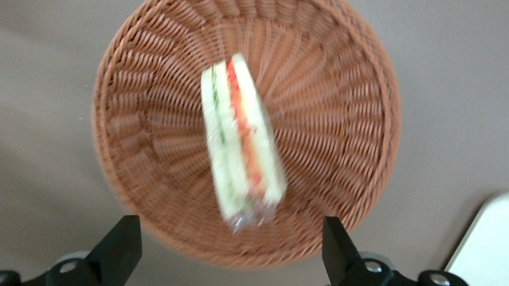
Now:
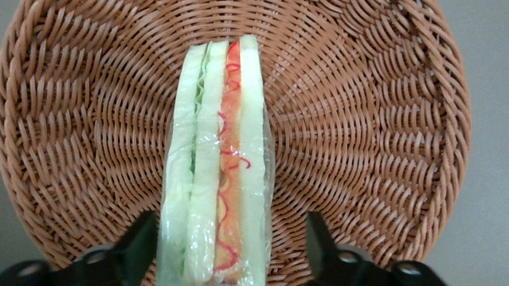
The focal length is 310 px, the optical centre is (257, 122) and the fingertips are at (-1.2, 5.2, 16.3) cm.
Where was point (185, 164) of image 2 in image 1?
[218, 139]
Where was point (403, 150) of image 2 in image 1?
[362, 135]
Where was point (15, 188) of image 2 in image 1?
[117, 190]
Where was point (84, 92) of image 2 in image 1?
[142, 120]
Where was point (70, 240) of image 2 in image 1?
[157, 219]
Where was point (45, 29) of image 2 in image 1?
[113, 87]
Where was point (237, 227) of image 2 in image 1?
[257, 164]
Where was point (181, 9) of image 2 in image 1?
[189, 49]
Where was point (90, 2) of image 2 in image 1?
[134, 62]
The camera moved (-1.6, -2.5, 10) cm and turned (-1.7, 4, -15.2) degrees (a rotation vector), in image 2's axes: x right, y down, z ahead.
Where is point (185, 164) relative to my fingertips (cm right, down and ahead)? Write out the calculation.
In image 1: (218, 139)
Lens distortion: small
With the camera's turn undone = (218, 139) rotated by (1.7, -4, 15.2) degrees = (194, 116)
Shift in y = 116 − 164 = -48 px
Pixels from centre = 116 − 122 = -6 px
Depth = (focal length × move down − pixels from centre × move ahead) ÷ shift = (310 × (-2.5) − (-6) × 10) ÷ (-48) = (-775 − (-60)) ÷ (-48) = -715 ÷ (-48) = 14.9 cm
Right of the camera = (x − centre x) × depth ÷ focal length = (185 − 257) × 14.9 ÷ 310 = -3.5 cm
Down from the camera = (y − centre y) × depth ÷ focal length = (164 − 122) × 14.9 ÷ 310 = 2.0 cm
Offset = (right, down, depth) − fingertips = (-3.5, 2.0, 14.9) − (-1.2, 5.2, 16.3) = (-2.3, -3.2, -1.4) cm
Between the fingers? no
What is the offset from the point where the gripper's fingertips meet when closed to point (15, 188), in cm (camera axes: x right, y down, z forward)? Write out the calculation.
In image 1: (117, 190)
Lens distortion: small
With the camera's turn undone = (117, 190) rotated by (1.7, -4, 15.2) degrees = (79, 140)
Shift in x = 79 − 15 = 64 px
Pixels from centre = 79 − 257 = -178 px
Depth = (focal length × move right − pixels from centre × move ahead) ÷ shift = (310 × (-1.6) − (-178) × 10) ÷ 64 = (-496 − (-1780)) ÷ 64 = 1284 ÷ 64 = 20.1 cm
Right of the camera = (x − centre x) × depth ÷ focal length = (15 − 257) × 20.1 ÷ 310 = -15.7 cm
Down from the camera = (y − centre y) × depth ÷ focal length = (188 − 122) × 20.1 ÷ 310 = 4.3 cm
Offset = (right, down, depth) − fingertips = (-15.7, 4.3, 20.1) − (-1.2, 5.2, 16.3) = (-14.5, -0.9, 3.8) cm
Between the fingers? no
